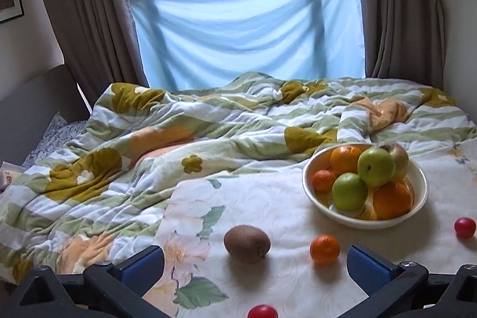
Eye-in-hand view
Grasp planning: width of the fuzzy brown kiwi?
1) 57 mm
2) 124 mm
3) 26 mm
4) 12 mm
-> 1) 57 mm
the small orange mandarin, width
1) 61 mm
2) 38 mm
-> 2) 38 mm
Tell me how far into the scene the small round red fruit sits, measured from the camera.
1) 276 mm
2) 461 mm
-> 1) 276 mm
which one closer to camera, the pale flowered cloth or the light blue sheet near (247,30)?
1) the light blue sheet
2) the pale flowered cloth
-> 2) the pale flowered cloth
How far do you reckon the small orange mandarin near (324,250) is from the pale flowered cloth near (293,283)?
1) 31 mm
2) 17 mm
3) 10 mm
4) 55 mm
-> 4) 55 mm
